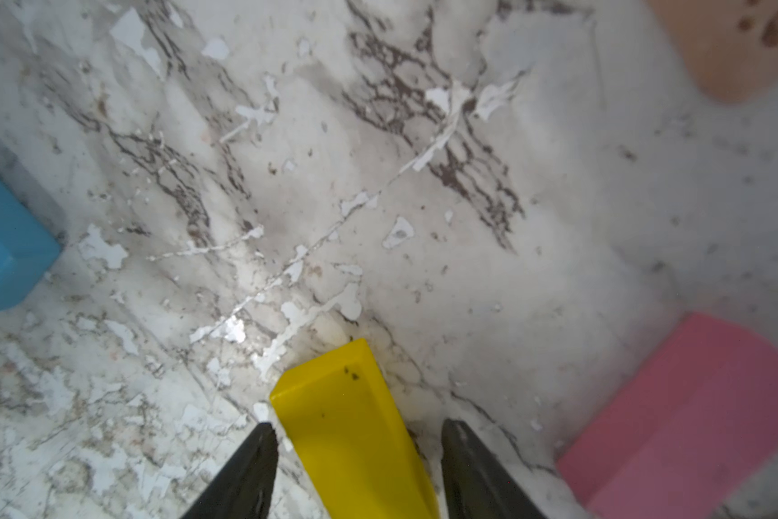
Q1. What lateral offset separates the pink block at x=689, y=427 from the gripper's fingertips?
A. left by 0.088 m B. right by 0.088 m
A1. B. right by 0.088 m

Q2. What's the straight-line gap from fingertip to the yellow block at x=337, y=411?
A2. 0.018 m.

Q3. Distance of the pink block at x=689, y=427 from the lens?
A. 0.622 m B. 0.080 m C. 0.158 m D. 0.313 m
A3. B. 0.080 m

